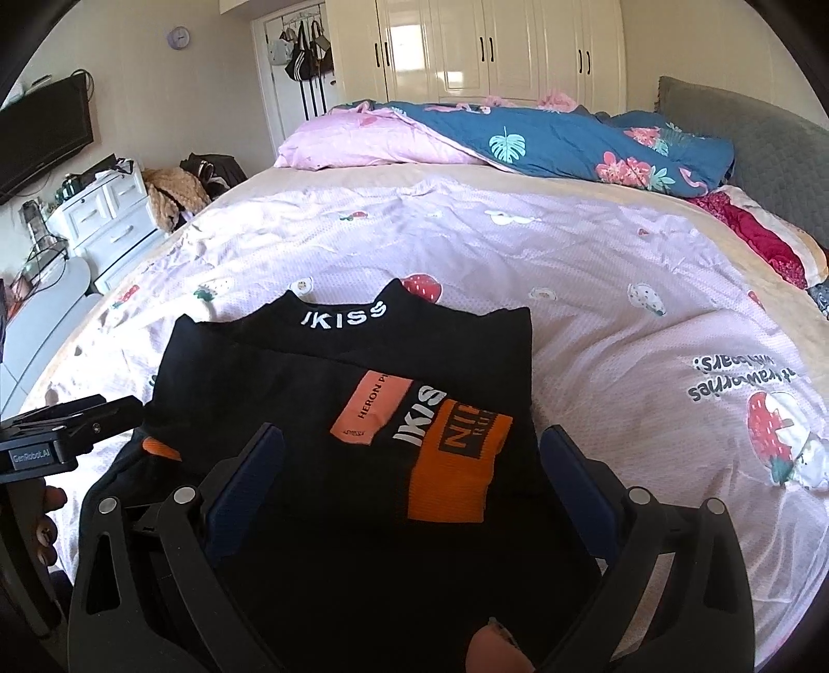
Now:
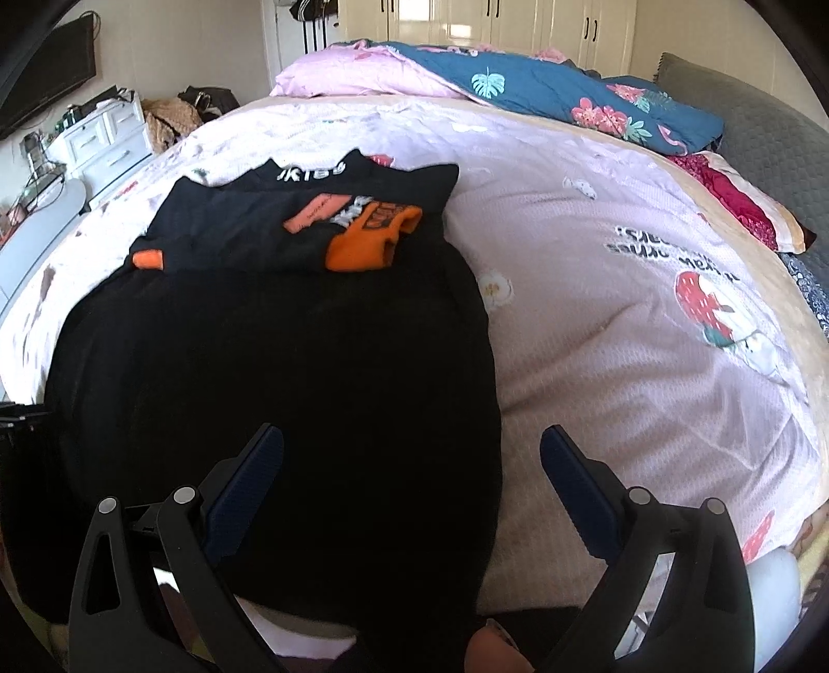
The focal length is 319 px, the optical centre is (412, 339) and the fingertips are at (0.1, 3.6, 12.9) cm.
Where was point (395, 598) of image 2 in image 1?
out of view
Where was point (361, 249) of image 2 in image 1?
[450, 495]
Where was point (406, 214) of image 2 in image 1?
[497, 430]
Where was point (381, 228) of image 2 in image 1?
[467, 454]
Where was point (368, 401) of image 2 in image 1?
out of view
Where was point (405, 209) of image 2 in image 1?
[494, 422]
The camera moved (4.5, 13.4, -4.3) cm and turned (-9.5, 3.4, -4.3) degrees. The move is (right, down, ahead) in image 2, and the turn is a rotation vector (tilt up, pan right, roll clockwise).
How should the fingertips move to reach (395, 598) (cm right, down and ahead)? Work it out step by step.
Match in image 1: out of view, so can't triangulate
Depth: about 9.8 cm
Right of the camera: about -0.7 cm
Down from the camera: about 10.5 cm
From the fingertips = (right, down, depth) - fingertips = (-0.7, 10.5, 9.8) - (0.1, 3.6, 12.9) = (-0.8, 6.9, -3.1) cm
Would the fingertips close on that exact spot? no
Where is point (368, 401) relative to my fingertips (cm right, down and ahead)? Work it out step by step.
Match in image 1: out of view, so can't triangulate
Depth: about 15.6 cm
Right of the camera = (x - centre x) * depth / focal length = (368 - 412) * 15.6 / 319 = -2.2 cm
Down from the camera = (y - centre y) * depth / focal length = (401 - 339) * 15.6 / 319 = 3.0 cm
From the fingertips = (right, down, depth) - fingertips = (-2.2, 3.0, 15.6) - (0.1, 3.6, 12.9) = (-2.3, -0.6, 2.7) cm
Would the fingertips close on that exact spot? no
